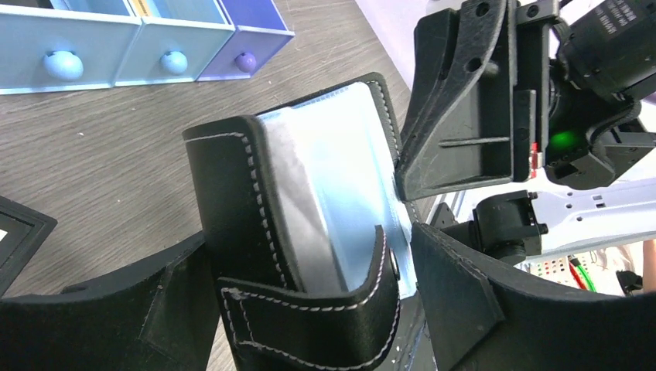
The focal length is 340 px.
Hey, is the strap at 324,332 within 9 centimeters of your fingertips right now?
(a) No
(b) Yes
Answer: (b)
